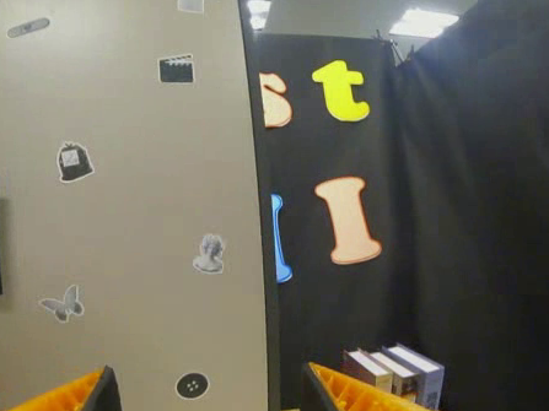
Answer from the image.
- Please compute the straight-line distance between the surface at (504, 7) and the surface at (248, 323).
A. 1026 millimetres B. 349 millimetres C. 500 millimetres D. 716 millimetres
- A
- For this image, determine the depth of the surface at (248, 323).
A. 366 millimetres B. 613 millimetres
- A
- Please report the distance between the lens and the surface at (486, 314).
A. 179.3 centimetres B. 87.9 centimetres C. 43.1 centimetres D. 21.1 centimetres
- B
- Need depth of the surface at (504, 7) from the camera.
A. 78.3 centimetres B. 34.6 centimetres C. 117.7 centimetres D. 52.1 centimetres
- A
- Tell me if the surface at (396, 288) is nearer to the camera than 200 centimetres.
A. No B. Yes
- B
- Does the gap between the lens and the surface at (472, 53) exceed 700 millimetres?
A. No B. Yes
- B
